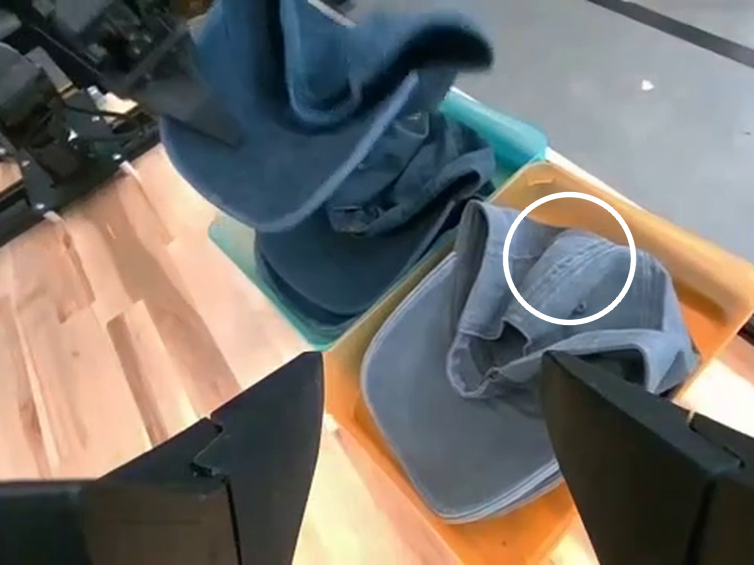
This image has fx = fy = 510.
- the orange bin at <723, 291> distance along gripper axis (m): 0.211
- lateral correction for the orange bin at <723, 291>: right
